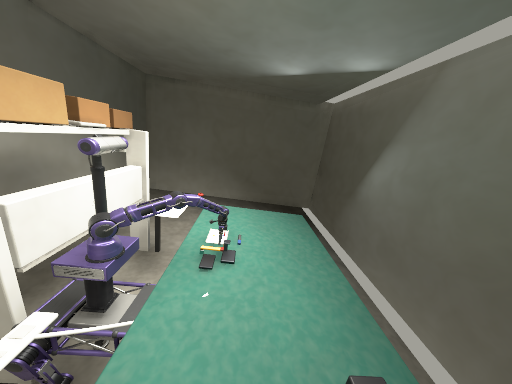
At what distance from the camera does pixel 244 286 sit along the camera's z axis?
111.0cm

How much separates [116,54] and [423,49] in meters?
4.170

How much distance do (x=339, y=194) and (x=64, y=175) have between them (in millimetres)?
4323

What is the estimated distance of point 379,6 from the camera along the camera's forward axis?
1238 mm

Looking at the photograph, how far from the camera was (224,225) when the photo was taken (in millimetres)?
1347

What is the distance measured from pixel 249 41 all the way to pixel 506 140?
2.362 m

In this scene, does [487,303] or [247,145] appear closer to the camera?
[487,303]

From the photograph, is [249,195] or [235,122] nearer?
[235,122]

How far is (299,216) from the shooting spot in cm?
233.4

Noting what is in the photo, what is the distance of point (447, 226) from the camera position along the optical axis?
65.10 inches

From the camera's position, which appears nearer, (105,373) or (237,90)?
(105,373)

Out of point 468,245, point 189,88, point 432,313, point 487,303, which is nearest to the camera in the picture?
point 487,303

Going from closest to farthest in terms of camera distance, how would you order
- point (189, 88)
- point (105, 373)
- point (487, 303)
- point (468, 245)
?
point (105, 373), point (487, 303), point (468, 245), point (189, 88)

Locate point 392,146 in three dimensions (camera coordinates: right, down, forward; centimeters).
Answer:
(179.4, -59.8, 239.7)

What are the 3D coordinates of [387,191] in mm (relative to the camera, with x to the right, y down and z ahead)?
(1718, -7, 2382)

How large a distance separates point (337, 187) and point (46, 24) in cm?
460.4

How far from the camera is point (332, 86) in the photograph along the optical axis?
293.1cm

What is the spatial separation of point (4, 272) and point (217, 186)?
151.87 inches

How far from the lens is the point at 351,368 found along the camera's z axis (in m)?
0.773

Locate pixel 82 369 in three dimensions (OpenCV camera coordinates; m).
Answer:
(-1.137, 1.163, 1.195)

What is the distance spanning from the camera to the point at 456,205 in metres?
1.606

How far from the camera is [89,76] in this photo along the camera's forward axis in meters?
2.613

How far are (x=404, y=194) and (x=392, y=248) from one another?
66.0cm
